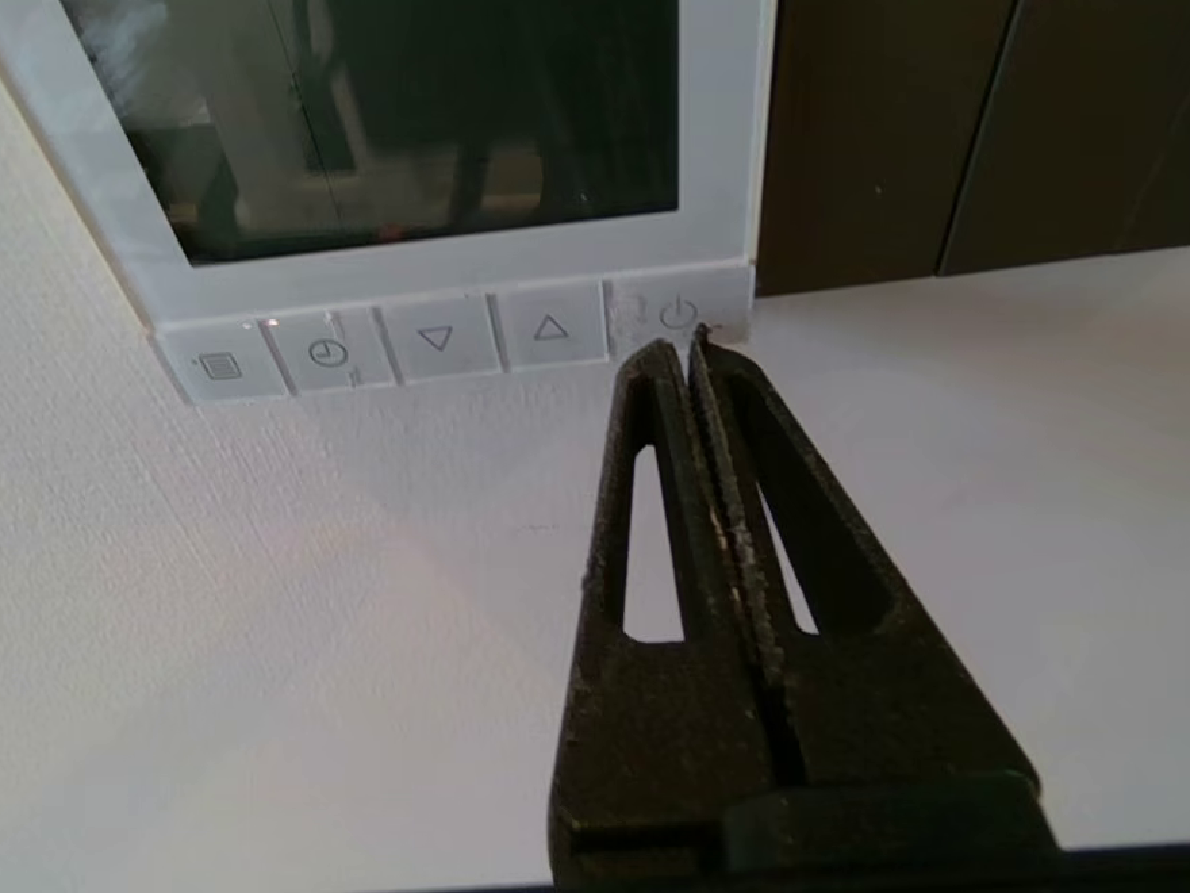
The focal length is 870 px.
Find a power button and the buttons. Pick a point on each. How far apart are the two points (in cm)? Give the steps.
Power button: at (679, 314), depth ~ 12.2 cm
Buttons: at (455, 338), depth ~ 12.5 cm
Gap across the image ~ 3.2 cm
Depth gap = 12.5 - 12.2 = 0.3 cm
Straight-line distance = sqrt(gap across the image**2 + depth gap**2) = sqrt(3.2**2 + 0.3**2) = 3.2 cm
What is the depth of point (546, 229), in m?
0.11
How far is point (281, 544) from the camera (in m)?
0.18
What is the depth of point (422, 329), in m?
0.12
